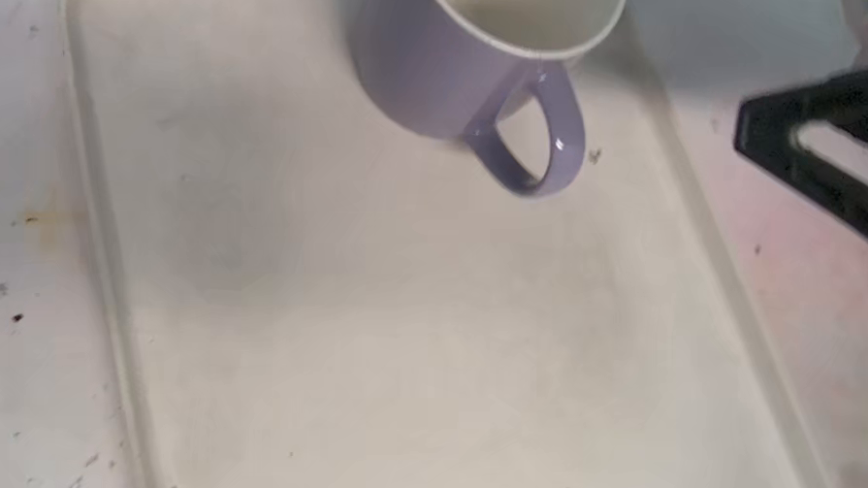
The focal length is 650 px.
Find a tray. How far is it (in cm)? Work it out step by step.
Location: (427, 367)
Edges: (121, 385), (731, 271)
Size in the image = √((731 − 121)² + (385 − 271)²) = 621 px
Physical size ≈ 27.3 cm
Distance from the camera = focal length × physical size / size in the image = 650 × 27.3 / 621 = 28.6 cm
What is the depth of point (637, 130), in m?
0.33
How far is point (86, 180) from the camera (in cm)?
25.3
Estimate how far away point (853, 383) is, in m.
0.31
